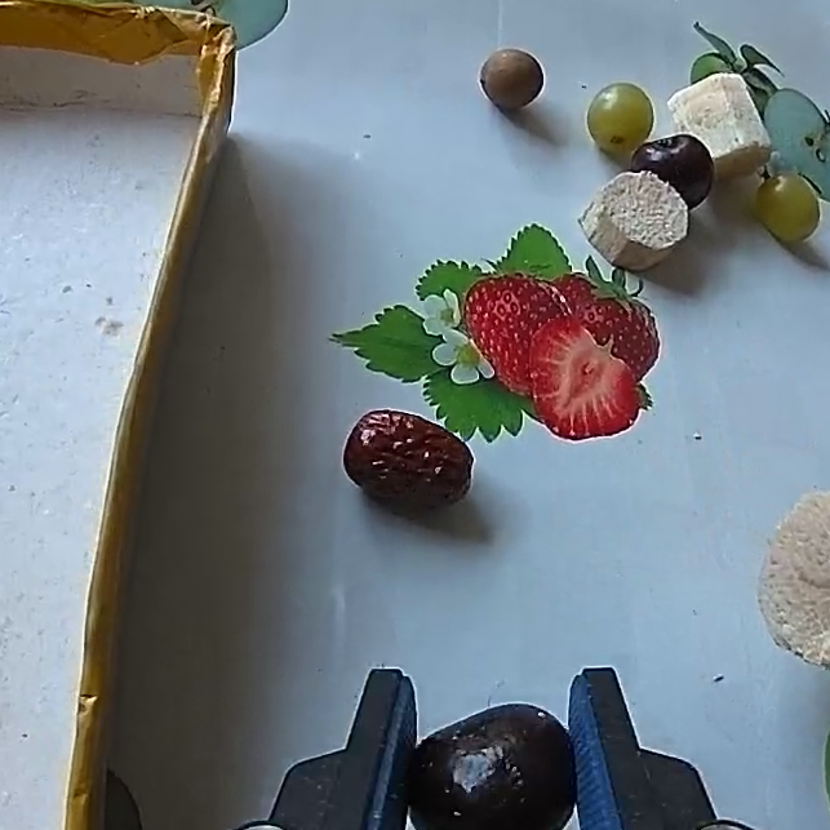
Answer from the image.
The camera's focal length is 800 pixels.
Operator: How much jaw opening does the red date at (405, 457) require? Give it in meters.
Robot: 0.030 meters.
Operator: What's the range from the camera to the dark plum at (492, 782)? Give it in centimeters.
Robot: 10.7 centimeters.
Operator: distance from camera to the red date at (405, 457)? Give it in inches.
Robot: 6.9 inches.
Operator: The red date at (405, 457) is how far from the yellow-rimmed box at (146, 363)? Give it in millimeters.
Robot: 61 millimeters.
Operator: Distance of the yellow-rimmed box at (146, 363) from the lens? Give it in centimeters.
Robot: 14.1 centimeters.
